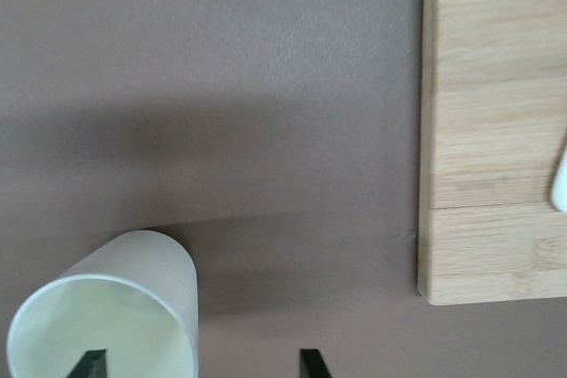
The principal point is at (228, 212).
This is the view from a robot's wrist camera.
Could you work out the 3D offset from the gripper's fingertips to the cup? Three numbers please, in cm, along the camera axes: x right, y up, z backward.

(-4.8, 0.9, -7.0)

